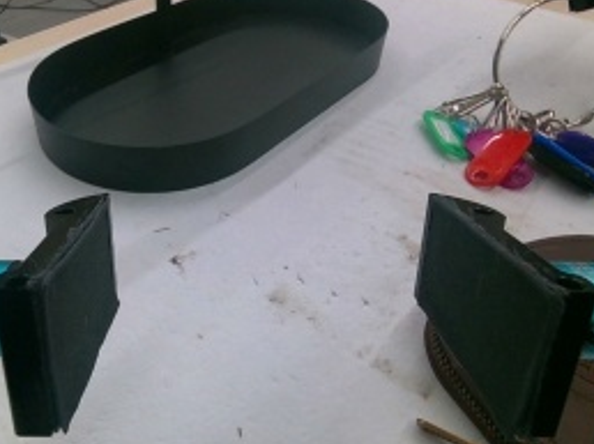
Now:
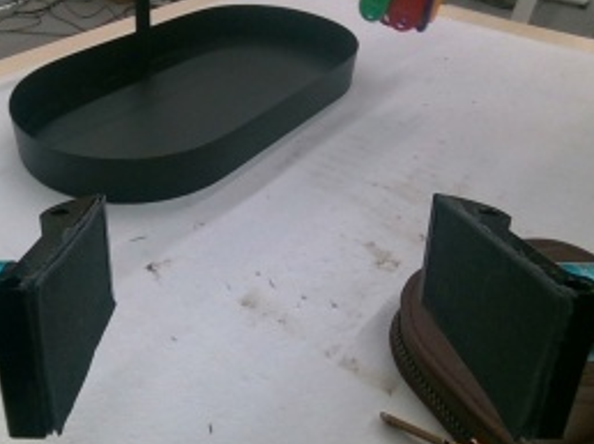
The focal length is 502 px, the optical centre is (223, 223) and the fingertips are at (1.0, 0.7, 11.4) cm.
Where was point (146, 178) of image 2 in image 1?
[168, 166]
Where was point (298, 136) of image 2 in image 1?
[325, 121]
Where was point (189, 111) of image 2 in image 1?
[212, 94]
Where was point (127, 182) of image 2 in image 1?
[149, 171]
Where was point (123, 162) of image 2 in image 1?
[145, 150]
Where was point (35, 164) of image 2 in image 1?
[54, 151]
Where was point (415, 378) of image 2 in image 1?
[454, 383]
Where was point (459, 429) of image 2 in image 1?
[501, 439]
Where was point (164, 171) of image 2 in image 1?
[187, 159]
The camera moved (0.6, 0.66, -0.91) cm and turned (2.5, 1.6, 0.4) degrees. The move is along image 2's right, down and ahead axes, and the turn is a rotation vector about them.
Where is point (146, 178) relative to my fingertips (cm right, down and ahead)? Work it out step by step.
Match in image 1: (168, 166)
Lens distortion: small, but the parallax is too slight for a reliable depth
Estimated depth ≈ 27.2 cm
Right of the camera = (x − centre x) × depth ÷ focal length = (146 − 223) × 27.2 ÷ 502 = -4.2 cm
Down from the camera = (y − centre y) × depth ÷ focal length = (178 − 223) × 27.2 ÷ 502 = -2.4 cm
From the fingertips = (right, down, depth) − fingertips = (-4.2, -2.4, 27.2) − (1.0, 0.7, 11.4) = (-5.2, -3.1, 15.8) cm
Between the fingers? no
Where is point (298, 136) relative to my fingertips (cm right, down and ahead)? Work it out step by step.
Match in image 1: (325, 121)
Lens distortion: small
With the camera's turn undone = (325, 121) rotated by (-2.5, -1.6, -0.4) degrees = (309, 143)
Disparity in x = 309 − 298 = 11 px
Pixels from centre = 309 − 223 = 86 px
Depth = (focal length × move right − pixels from centre × move ahead) ÷ disparity = (502 × 0.6 − 86 × (-0.91)) ÷ 11 = (301.2 − (-78.26)) ÷ 11 = 379.46 ÷ 11 = 34.5 cm
Right of the camera = (x − centre x) × depth ÷ focal length = (298 − 223) × 34.5 ÷ 502 = 5.2 cm
Down from the camera = (y − centre y) × depth ÷ focal length = (136 − 223) × 34.5 ÷ 502 = -6.0 cm
From the fingertips = (right, down, depth) − fingertips = (5.2, -6.0, 34.5) − (1.0, 0.7, 11.4) = (4.2, -6.7, 23.1) cm
Between the fingers? no
